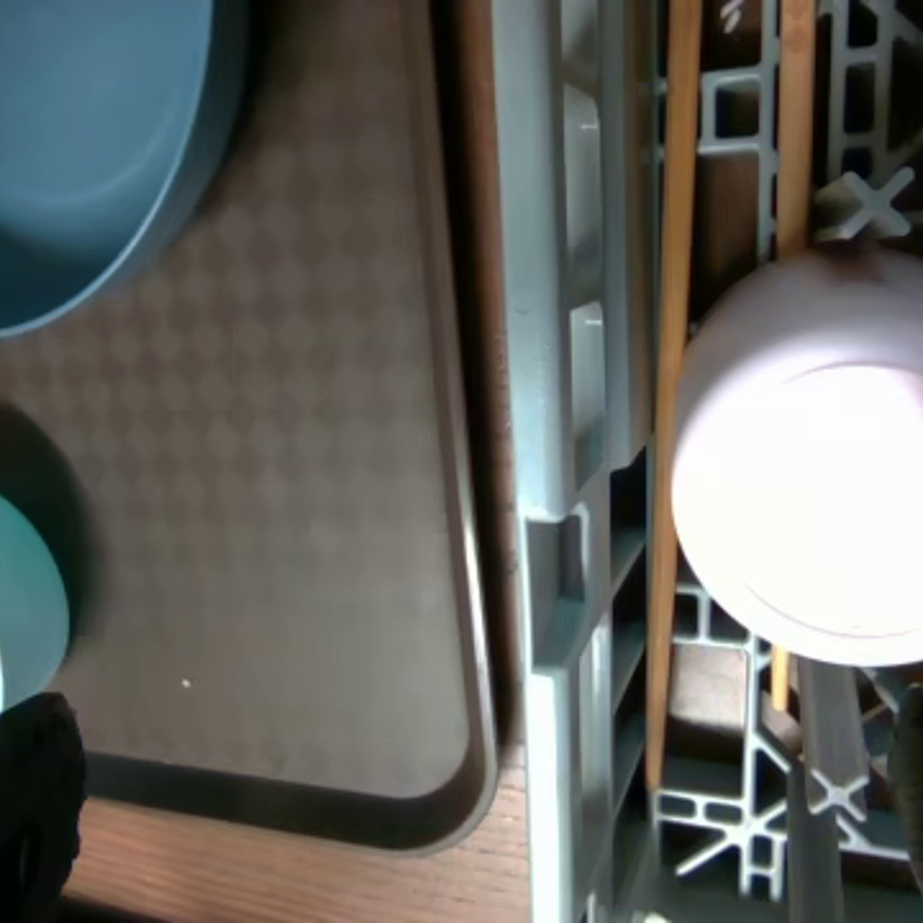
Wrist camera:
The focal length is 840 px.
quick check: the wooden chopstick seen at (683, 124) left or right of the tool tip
Right.
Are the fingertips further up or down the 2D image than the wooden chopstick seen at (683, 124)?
Down.
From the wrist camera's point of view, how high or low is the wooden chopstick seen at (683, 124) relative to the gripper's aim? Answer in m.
Up by 0.061 m.
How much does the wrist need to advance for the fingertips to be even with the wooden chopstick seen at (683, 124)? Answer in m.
Approx. 0.143 m.
